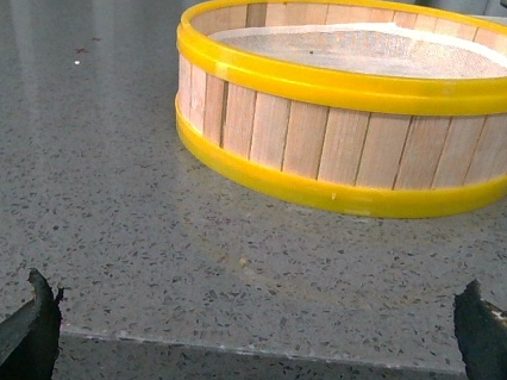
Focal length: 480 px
fingertip plane to the yellow-rimmed wooden steamer basket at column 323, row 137 (millimetres):
126
sideways offset of the yellow-rimmed wooden steamer basket from fingertips (millimetres):
43 right
